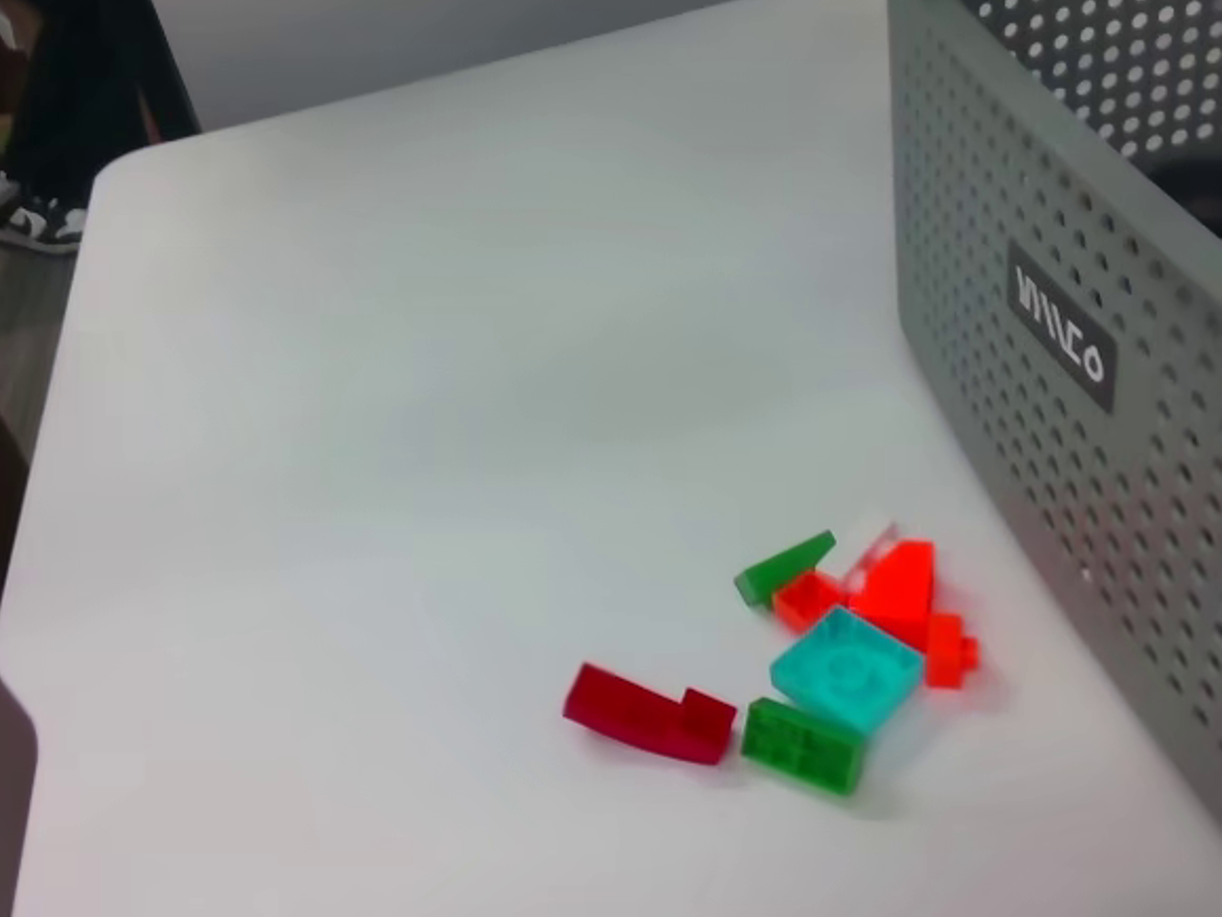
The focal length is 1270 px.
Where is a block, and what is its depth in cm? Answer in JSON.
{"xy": [850, 673], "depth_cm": 36.9}
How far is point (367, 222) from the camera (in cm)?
63.5
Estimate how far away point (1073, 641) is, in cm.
37.3
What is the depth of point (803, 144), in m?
0.61
